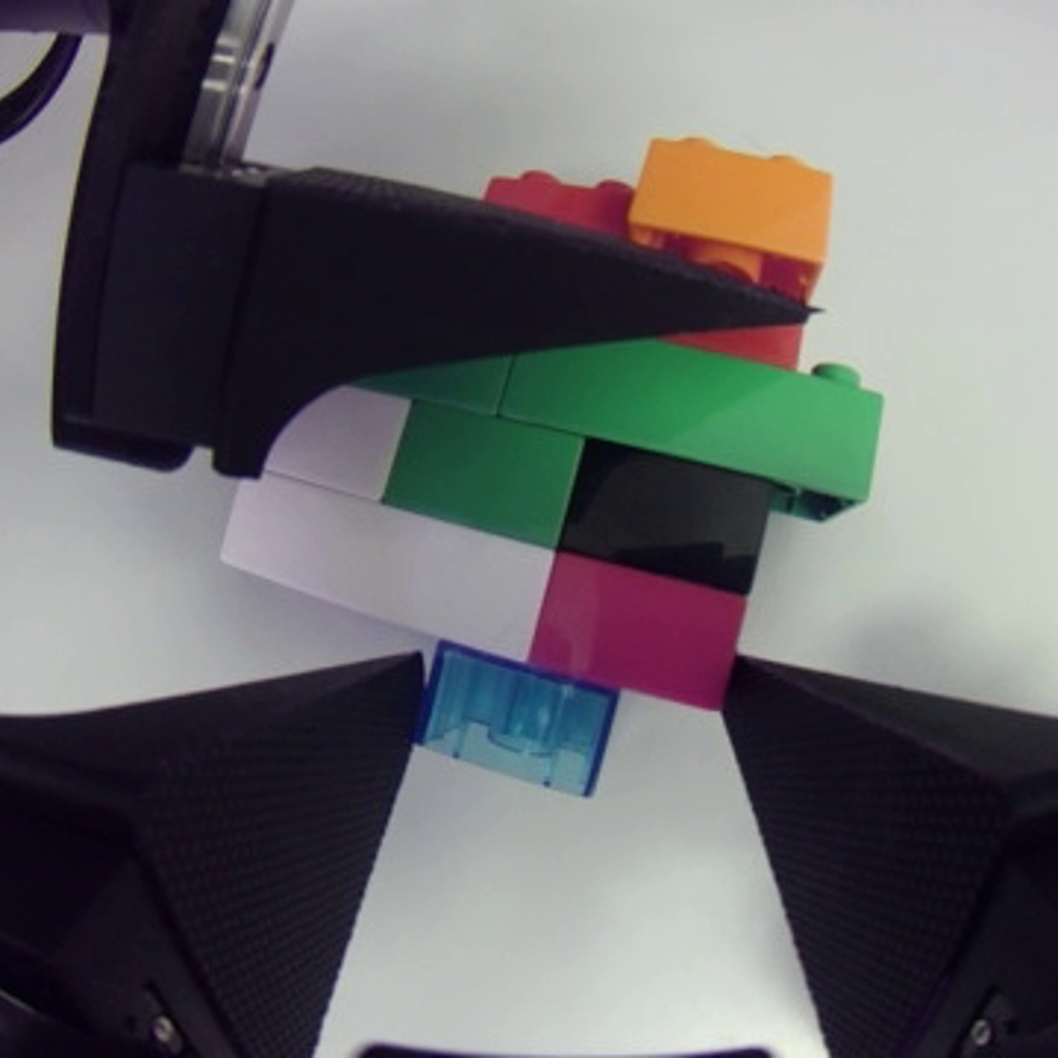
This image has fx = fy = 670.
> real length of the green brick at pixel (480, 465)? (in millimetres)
It comes to about 32 mm.
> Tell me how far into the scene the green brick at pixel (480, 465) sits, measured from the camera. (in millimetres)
It's roughly 119 mm from the lens.
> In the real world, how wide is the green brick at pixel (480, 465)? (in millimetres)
20 mm or so.
